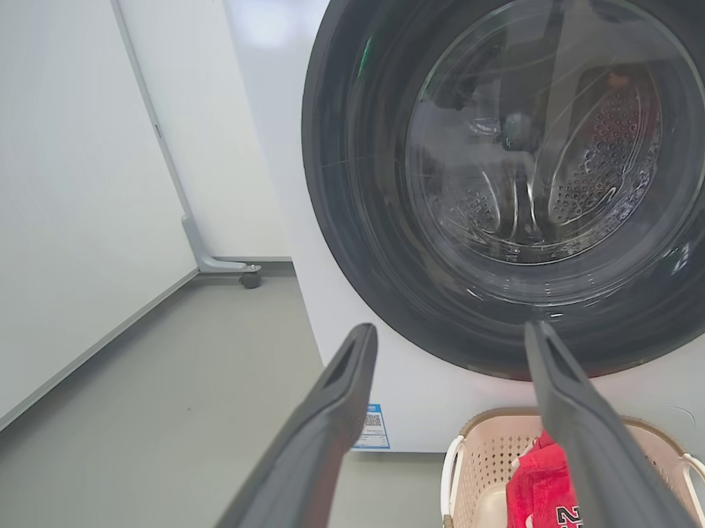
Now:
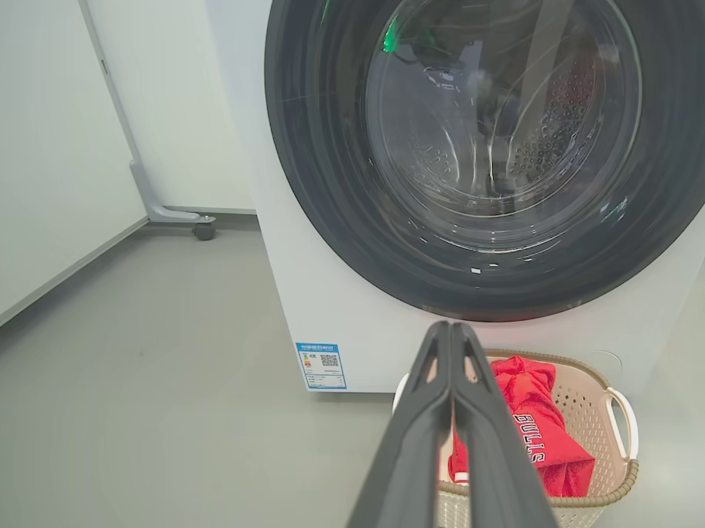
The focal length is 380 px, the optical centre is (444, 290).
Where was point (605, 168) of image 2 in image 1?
[668, 213]
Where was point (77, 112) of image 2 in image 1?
[132, 175]
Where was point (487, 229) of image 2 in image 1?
[537, 280]
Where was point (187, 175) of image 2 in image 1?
[234, 227]
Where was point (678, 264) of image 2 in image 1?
out of view
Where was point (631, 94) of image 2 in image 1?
[694, 133]
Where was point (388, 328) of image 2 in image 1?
[432, 388]
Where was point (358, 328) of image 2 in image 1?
[402, 387]
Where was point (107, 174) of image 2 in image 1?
[161, 231]
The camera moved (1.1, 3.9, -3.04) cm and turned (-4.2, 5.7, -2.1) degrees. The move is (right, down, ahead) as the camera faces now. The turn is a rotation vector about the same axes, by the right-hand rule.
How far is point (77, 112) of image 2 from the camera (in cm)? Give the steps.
In image 1: (132, 175)
Lens distortion: too large to triangulate
Depth ≈ 82.9 cm
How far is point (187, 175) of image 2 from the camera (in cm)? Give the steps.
In image 1: (234, 227)
Lens distortion: small
Without the rotation = (234, 227) rotated by (4.2, -5.7, 2.1) degrees = (181, 184)
Parallax in y = 184 - 175 = 9 px, too small to triangulate
Depth ≈ 104.1 cm
